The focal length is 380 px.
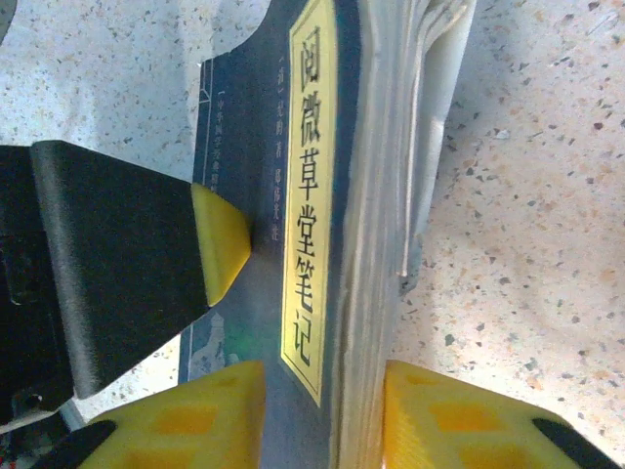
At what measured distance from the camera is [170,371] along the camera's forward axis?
19.3cm

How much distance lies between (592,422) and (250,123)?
0.16 meters

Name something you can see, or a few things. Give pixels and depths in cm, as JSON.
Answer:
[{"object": "dark-blue book", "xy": [311, 195], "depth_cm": 9.0}]

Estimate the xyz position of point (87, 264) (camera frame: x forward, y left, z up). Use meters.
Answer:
(0.083, 0.050, -0.006)

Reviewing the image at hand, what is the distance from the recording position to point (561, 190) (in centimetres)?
12.5

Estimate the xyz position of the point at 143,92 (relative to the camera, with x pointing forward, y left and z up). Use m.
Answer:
(0.198, 0.089, 0.076)

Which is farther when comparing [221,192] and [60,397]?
[221,192]

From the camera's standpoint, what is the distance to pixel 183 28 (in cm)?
18.7

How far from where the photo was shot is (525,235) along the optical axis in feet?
0.42

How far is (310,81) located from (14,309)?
0.09 m

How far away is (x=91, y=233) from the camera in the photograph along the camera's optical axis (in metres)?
0.08

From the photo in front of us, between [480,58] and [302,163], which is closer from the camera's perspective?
[302,163]

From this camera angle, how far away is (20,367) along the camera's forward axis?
8.8 cm

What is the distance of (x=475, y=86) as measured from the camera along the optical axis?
0.443 feet

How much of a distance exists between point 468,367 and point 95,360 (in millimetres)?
119

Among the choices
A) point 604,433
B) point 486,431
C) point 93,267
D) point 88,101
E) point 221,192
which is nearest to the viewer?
point 486,431

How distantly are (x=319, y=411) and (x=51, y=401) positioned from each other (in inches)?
2.55

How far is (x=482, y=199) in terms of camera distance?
0.442ft
